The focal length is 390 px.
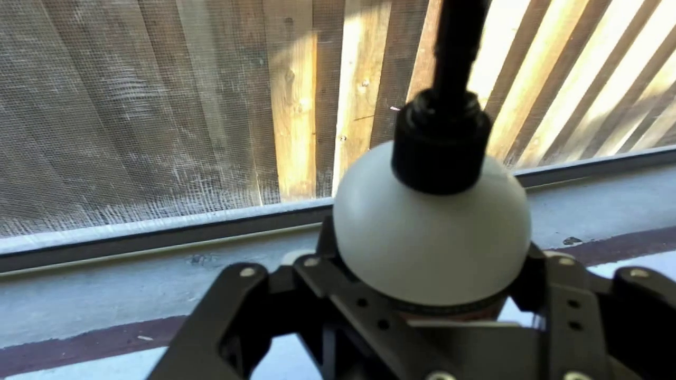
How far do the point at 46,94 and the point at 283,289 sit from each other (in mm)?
181

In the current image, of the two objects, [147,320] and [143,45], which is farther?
[147,320]

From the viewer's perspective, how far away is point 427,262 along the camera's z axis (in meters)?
0.11

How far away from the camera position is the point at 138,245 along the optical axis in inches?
11.60

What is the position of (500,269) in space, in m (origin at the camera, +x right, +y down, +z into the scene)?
(0.048, 0.024, 0.117)

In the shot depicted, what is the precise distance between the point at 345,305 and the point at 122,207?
23.4 cm

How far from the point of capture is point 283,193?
302mm

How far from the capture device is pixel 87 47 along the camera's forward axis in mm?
192

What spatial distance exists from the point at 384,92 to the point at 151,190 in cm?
17.1

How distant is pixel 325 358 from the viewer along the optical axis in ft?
0.34

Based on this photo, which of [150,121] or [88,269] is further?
[88,269]

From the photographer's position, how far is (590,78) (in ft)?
1.02

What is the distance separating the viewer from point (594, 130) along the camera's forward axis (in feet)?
1.19

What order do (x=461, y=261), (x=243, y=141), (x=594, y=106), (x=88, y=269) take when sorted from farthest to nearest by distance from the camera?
(x=594, y=106), (x=88, y=269), (x=243, y=141), (x=461, y=261)

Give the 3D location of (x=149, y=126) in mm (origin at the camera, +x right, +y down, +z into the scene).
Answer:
(-114, -39, 230)

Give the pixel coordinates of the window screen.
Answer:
[159,132]

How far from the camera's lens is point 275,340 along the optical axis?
21.2 cm

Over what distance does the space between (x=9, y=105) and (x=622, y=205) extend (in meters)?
0.47
